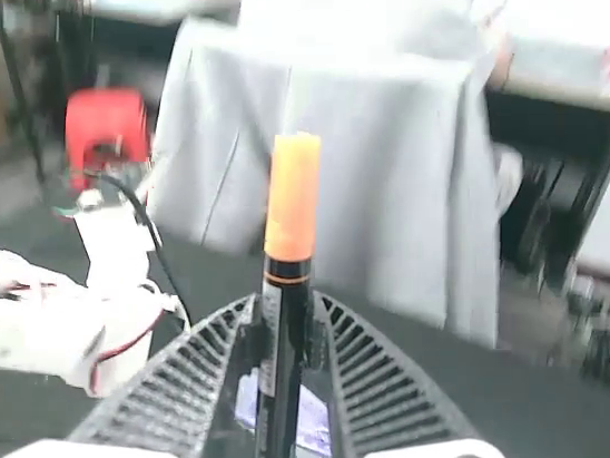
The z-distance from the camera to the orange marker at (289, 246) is 12.4 centimetres.
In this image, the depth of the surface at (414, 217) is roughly 77.6 centimetres.
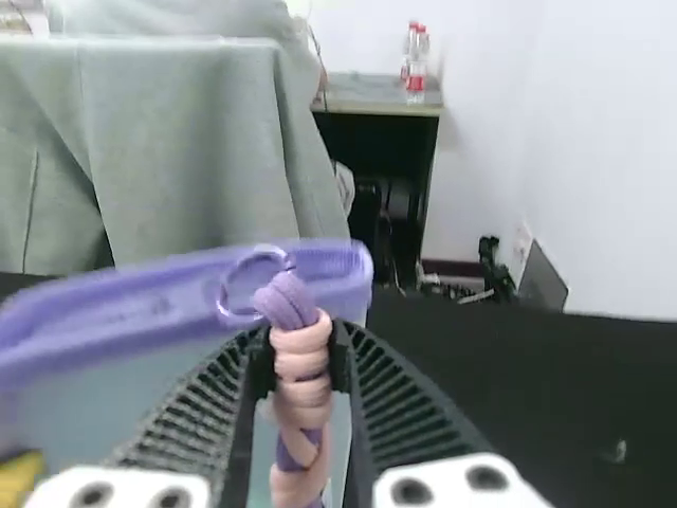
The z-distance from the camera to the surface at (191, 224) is 75.1 centimetres.
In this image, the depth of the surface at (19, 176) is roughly 69.3 centimetres.
